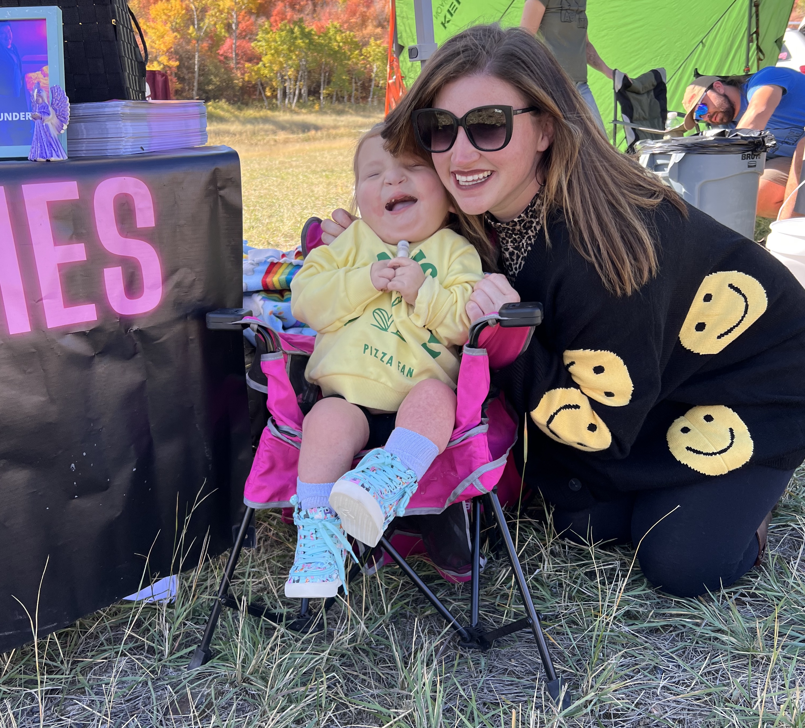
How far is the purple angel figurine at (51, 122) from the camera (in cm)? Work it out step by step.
Edges: (55, 85), (50, 160)
Real size ~ 18.1 cm
Size in the image = sqrt((55 - 50)**2 + (160 - 85)**2) = 75 px
Focal length ~ 690 px
Distance = focal length * real size / size in the image = 690 * 18.1 / 75 = 166.5 cm
